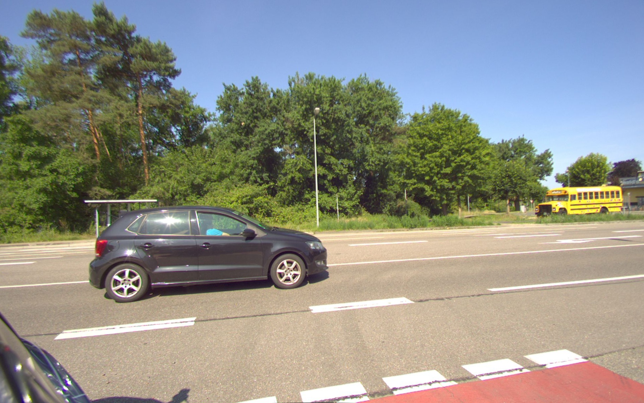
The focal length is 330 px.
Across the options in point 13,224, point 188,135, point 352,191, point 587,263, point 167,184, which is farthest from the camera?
point 188,135

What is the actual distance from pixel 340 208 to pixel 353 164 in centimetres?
501

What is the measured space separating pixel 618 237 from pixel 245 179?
25.1 m

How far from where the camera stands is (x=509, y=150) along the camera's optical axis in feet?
232

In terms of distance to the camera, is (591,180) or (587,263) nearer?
(587,263)

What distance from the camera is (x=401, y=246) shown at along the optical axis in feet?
35.0

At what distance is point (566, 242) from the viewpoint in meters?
10.9

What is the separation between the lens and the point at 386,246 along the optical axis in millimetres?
10766

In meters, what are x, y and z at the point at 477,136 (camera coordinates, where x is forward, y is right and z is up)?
(27.00, 12.95, 5.00)

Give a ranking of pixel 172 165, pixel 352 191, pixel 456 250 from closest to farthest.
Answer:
1. pixel 456 250
2. pixel 172 165
3. pixel 352 191

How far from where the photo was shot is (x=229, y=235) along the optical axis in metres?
5.45

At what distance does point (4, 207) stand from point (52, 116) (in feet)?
22.0

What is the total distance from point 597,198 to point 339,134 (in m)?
26.9

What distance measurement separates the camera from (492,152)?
85.7 ft

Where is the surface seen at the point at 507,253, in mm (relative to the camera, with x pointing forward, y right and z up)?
(9015, 5146, -1382)

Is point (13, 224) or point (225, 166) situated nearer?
point (13, 224)

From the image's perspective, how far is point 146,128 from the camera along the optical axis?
114ft

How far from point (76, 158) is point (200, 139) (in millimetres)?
18695

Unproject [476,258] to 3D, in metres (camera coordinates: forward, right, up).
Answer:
(8.22, 3.91, -1.39)

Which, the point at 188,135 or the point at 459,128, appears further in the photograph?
the point at 188,135

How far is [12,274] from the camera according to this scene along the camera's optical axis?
23.8 ft

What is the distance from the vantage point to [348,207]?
31529mm

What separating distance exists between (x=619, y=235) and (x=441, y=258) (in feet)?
31.6
